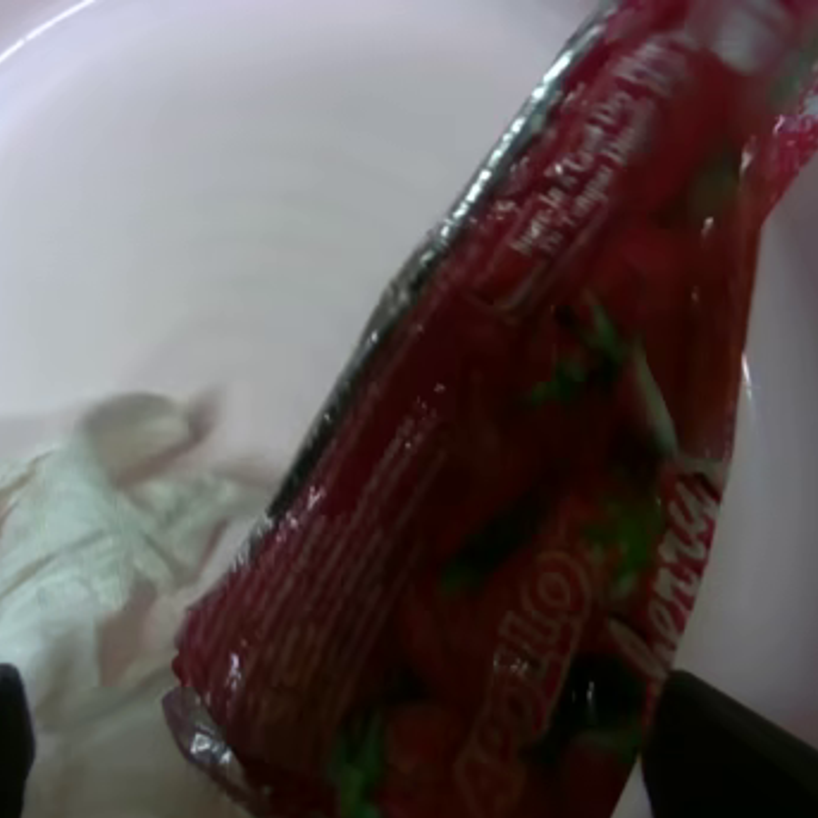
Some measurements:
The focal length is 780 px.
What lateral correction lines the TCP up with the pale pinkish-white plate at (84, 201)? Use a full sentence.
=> To line the gripper up with the pale pinkish-white plate at (84, 201), it needs to move 4.4cm to the left.
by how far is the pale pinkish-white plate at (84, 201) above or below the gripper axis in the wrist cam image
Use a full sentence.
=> To bring the jaws onto the pale pinkish-white plate at (84, 201) vertically in the wrist view, the gripper should travel 5.1cm up.
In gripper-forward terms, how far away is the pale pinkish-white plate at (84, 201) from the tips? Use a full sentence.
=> Along the tool axis, the pale pinkish-white plate at (84, 201) sits beyond the tool tip by 6.6cm.
